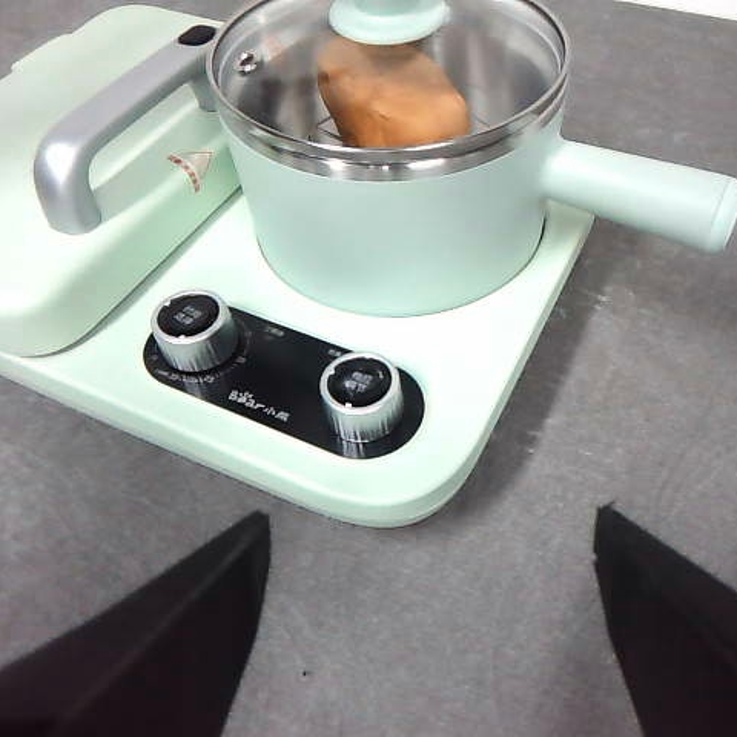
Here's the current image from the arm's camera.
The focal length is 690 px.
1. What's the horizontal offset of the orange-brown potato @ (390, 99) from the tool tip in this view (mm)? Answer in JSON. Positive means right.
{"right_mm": -17}
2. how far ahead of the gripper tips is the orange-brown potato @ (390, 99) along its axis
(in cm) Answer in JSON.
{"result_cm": 22.3}
